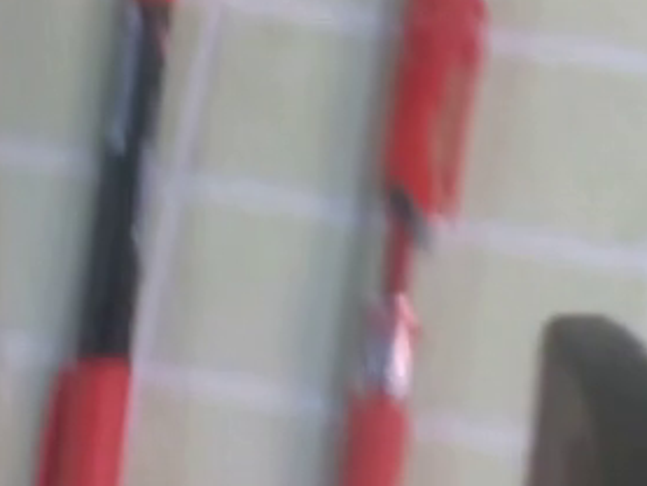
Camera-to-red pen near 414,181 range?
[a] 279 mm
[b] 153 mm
[a]
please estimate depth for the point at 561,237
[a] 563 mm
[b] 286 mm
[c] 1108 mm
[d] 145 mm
[b]
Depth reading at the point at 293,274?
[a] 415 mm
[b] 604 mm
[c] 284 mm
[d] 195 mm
[c]
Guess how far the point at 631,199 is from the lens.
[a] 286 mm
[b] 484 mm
[a]
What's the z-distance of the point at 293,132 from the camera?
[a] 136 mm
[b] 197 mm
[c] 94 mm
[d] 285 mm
[d]
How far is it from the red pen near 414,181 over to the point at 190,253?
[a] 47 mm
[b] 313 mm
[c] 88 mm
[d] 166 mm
[a]
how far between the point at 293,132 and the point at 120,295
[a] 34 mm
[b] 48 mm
[b]
